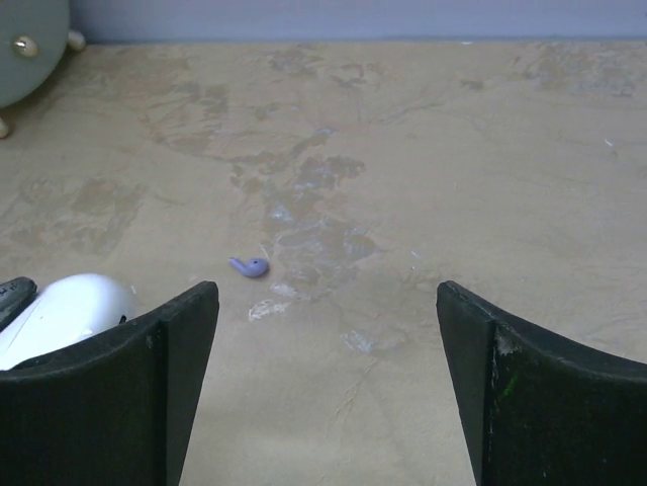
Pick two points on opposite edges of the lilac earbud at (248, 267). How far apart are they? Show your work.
True span ≈ 3.0 cm
Edge pixels: (233, 267), (268, 268)
Apparent span = √((268 − 233)² + (268 − 267)²) = 35 px
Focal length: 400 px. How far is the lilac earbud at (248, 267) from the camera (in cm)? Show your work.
Distance from the camera = focal length × true span ÷ apparent span = 400 × 3.0 ÷ 35 = 34.3 cm
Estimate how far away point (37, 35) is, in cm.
43.4
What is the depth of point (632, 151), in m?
0.345
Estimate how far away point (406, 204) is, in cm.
34.4
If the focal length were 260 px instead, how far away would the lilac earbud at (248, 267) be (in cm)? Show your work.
Distance from the camera = focal length × true span ÷ apparent span = 260 × 3.0 ÷ 35 = 22.3 cm
